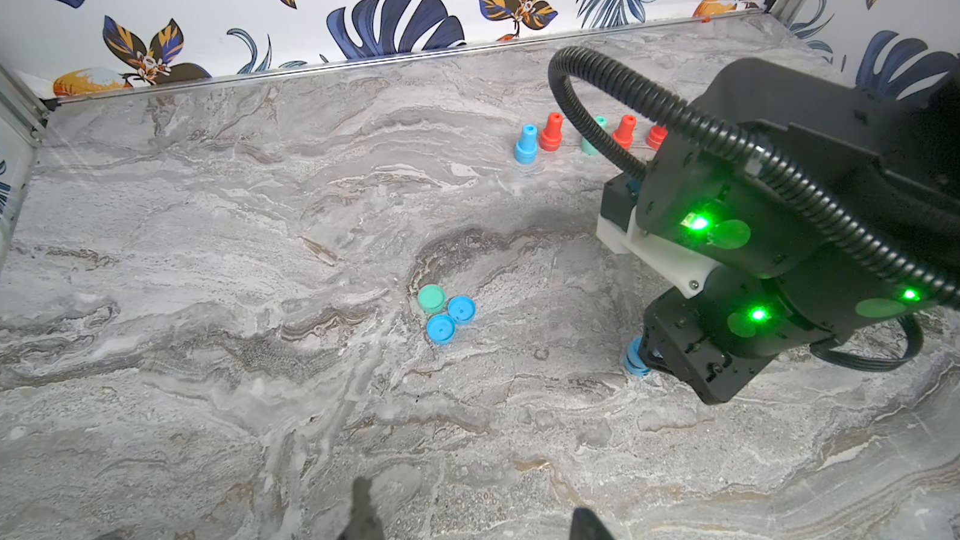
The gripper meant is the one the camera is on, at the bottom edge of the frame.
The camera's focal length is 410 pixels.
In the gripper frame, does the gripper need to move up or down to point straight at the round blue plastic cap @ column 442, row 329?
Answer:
down
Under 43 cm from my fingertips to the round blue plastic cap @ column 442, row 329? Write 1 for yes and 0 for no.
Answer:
1
